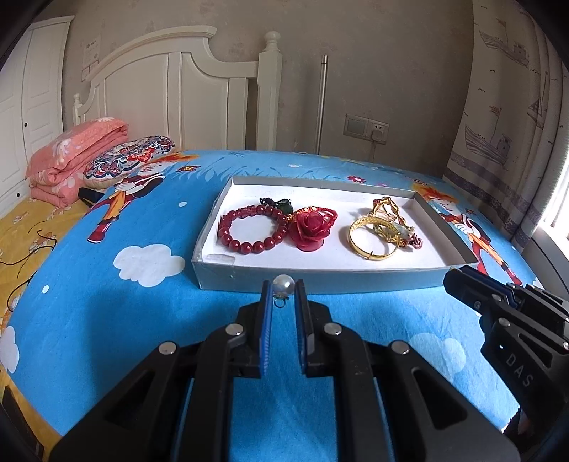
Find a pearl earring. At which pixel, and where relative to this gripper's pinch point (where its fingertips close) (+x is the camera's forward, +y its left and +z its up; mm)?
[283, 284], offset (-12, 0, 7)

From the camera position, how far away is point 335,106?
0.71 metres

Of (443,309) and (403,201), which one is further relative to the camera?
(403,201)

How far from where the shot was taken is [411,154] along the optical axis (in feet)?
2.42

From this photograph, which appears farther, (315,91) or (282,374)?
(315,91)

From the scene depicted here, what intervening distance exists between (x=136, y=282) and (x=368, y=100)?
86.8 centimetres

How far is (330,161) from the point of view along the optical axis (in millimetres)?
470

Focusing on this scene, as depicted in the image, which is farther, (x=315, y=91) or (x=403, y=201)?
(x=315, y=91)

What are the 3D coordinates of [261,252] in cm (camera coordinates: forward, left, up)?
(21.1, 2.1, -1.7)

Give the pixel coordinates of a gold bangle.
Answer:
(372, 238)

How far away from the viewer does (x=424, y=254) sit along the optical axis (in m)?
0.23

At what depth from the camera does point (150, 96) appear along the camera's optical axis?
2.473 ft

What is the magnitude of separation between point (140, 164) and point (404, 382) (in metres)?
0.72

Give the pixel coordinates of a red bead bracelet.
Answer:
(252,231)

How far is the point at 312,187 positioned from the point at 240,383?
253mm

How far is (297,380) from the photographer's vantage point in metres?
0.12

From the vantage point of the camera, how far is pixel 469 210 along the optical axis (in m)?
0.37

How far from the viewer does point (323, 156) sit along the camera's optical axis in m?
0.49

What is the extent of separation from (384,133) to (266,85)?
1.566 ft

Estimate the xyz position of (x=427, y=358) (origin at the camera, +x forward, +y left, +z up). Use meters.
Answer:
(0.124, -0.113, -0.098)

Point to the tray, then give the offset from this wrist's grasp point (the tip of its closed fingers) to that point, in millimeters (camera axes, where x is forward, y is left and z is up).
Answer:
(320, 273), offset (27, -27, 6)
